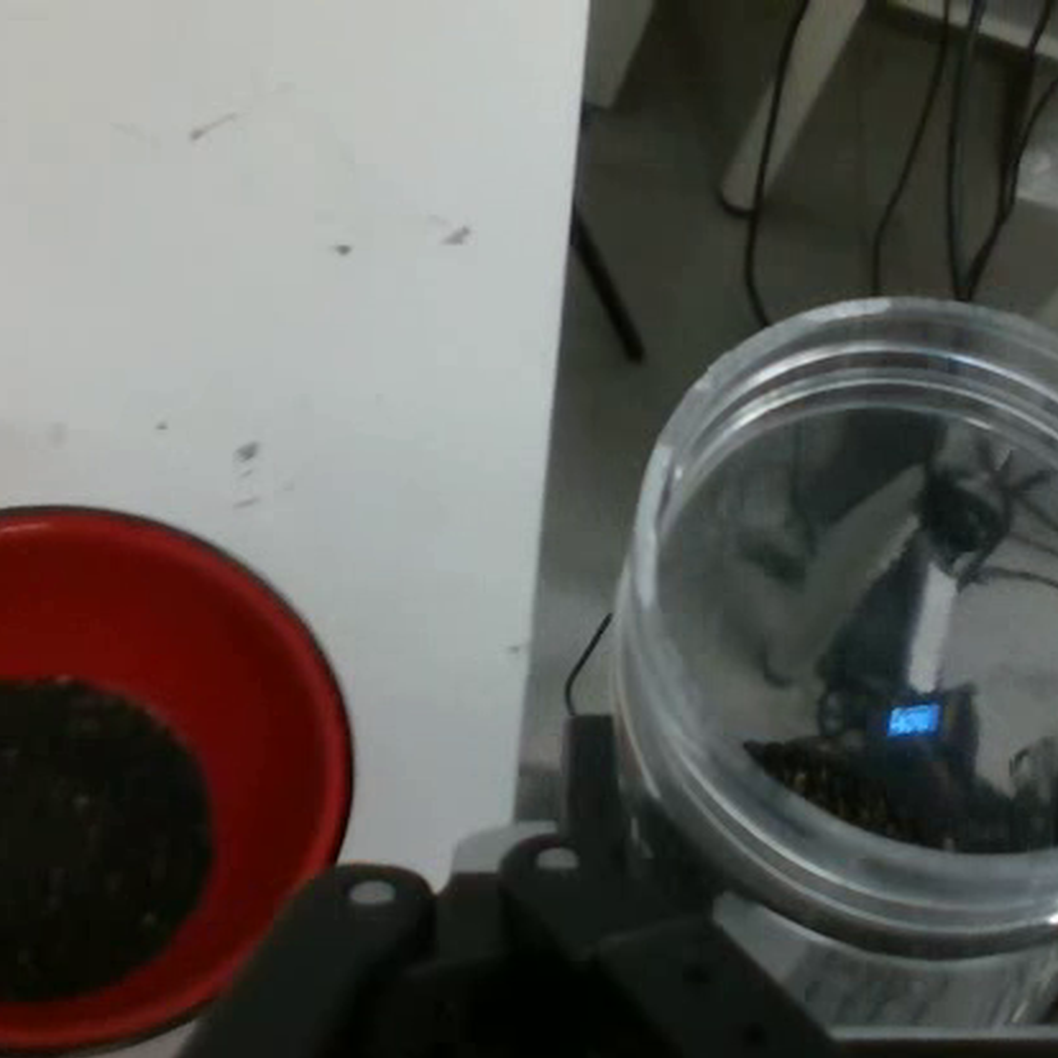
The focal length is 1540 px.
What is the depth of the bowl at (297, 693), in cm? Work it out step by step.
Real size ≈ 15.1 cm
Edge pixels: (67, 509), (67, 1051)
Size in the image = 1051 − 509 = 542 px
Depth = focal length × real size / size in the image = 1540 × 15.1 / 542 = 42.9 cm
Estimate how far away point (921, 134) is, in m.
1.49
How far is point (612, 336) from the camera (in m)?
1.30
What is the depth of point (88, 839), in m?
0.45
